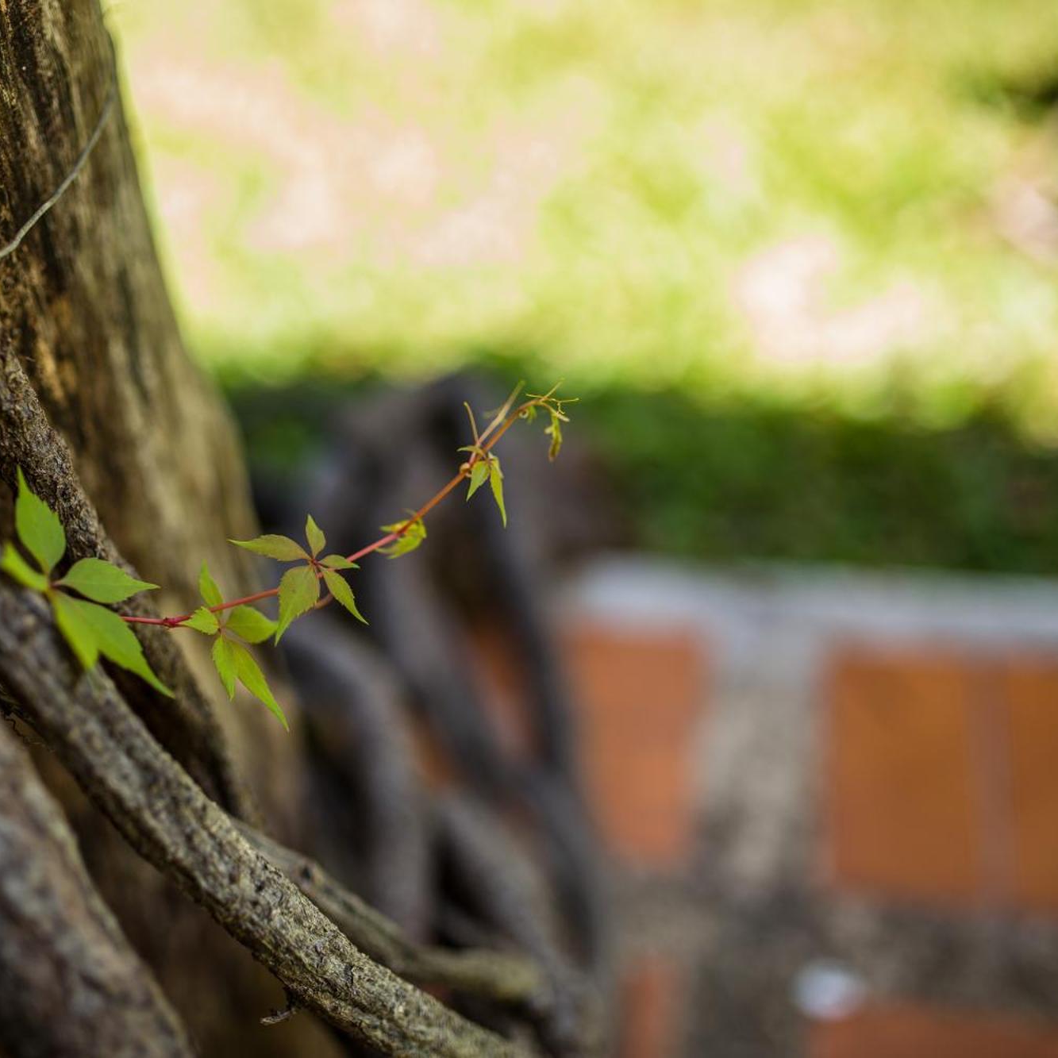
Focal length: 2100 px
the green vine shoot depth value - 67.1 cm
